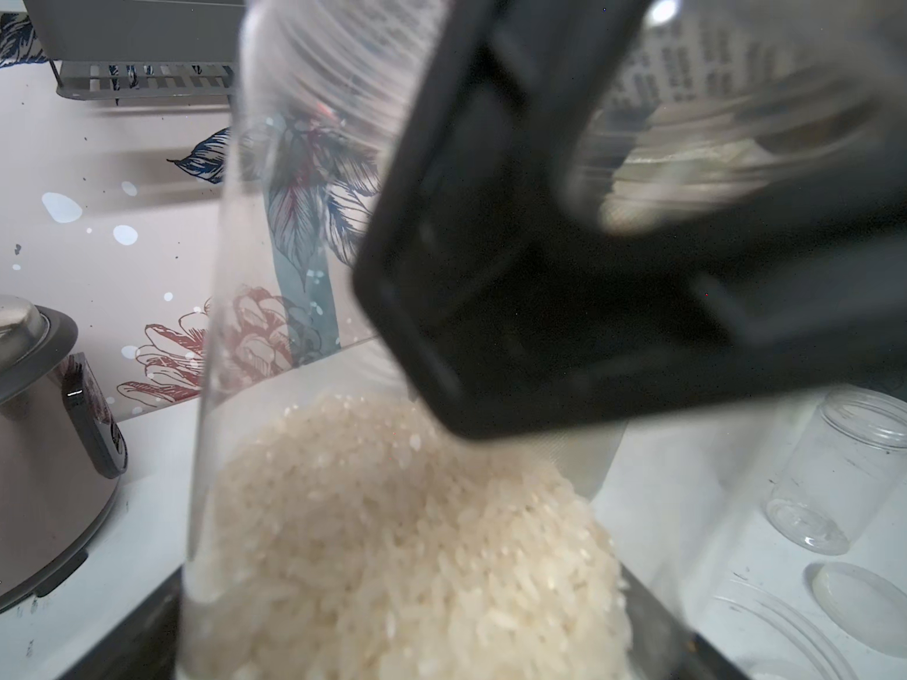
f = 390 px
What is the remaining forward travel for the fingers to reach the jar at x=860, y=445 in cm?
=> 15.7 centimeters along the approach axis.
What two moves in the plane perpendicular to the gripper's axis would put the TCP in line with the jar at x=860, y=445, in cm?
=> The sideways and vertical offset from the gripper's axis to the jar at x=860, y=445 is 33.3 centimeters to the right and 10.1 centimeters down.
